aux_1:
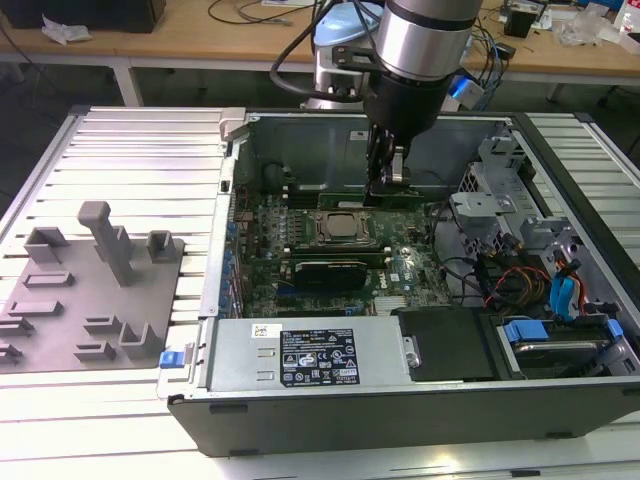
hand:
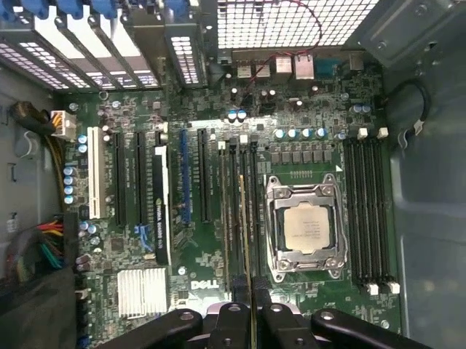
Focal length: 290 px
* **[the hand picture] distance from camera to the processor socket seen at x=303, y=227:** 28 centimeters.
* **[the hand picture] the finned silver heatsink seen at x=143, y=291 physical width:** 4 centimeters.
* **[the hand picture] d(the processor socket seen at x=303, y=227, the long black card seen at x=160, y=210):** 14 centimeters.
